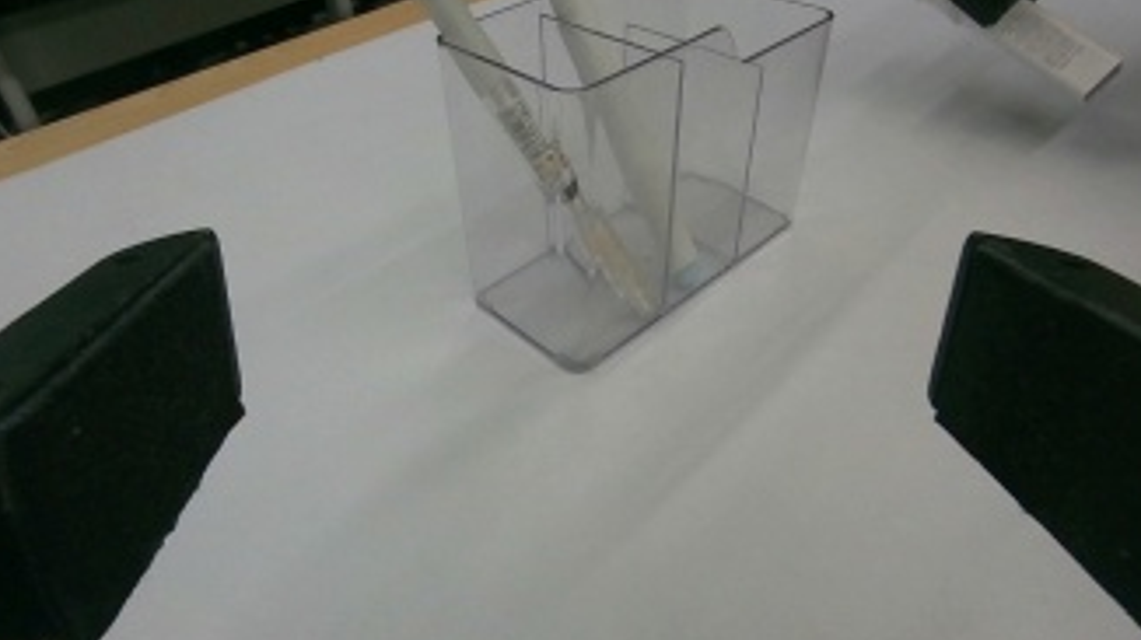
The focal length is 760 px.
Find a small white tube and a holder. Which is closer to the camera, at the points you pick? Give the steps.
Small white tube: pixel (1030, 33), depth: about 33.1 cm
Holder: pixel (673, 134), depth: about 22.1 cm
Comparison: 22.1 < 33.1
Closer to the camera: holder
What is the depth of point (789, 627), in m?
0.182
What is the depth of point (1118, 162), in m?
0.331
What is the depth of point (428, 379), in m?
0.255
